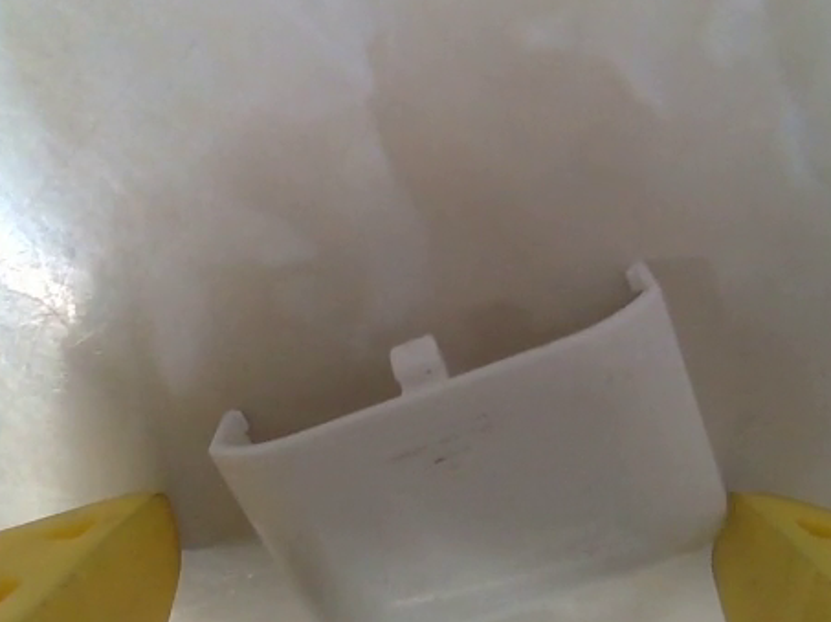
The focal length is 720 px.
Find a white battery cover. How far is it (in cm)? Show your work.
Location: (488, 498)
Endpoints: (264, 544), (694, 396)
Span in the image = √((694 − 264)² + (544 − 396)²) = 455 px
Physical span ≈ 5.5 cm
Distance from the camera = focal length × physical span ÷ span in the image = 720 × 5.5 ÷ 455 = 8.7 cm
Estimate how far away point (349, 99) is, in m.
0.077
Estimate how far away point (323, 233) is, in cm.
8.2
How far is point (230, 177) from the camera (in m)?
0.080
